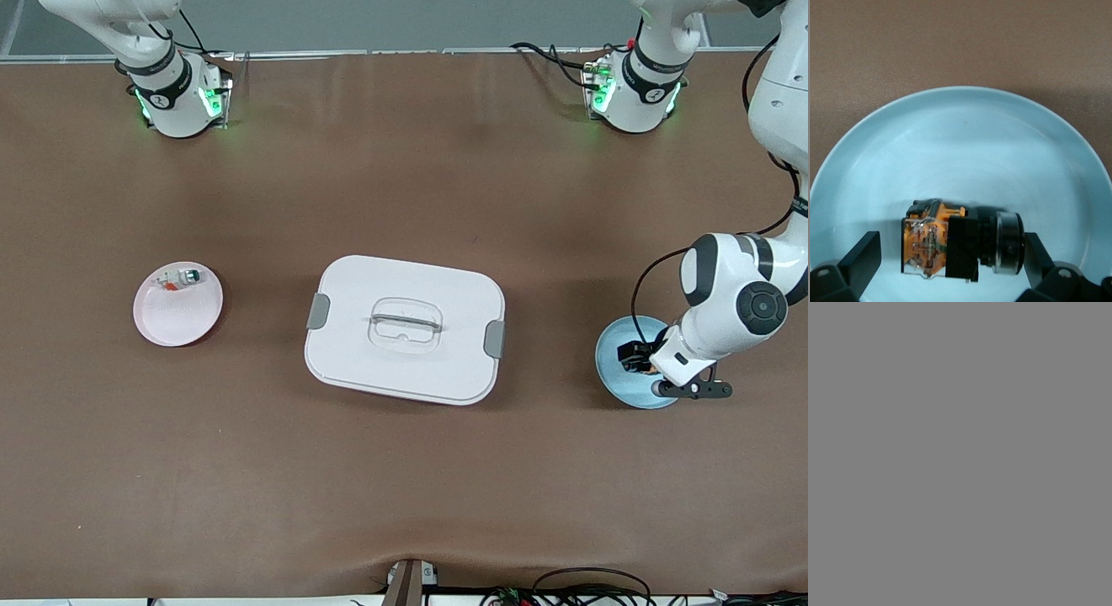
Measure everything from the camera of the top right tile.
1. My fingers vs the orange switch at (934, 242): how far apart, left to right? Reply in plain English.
Best guess: 0.8 cm left.
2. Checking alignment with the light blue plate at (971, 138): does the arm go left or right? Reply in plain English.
Right, judging by the image.
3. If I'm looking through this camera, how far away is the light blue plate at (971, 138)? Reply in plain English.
It's 14.5 cm away.
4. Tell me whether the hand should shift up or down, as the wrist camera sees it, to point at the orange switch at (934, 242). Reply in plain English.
It's up.
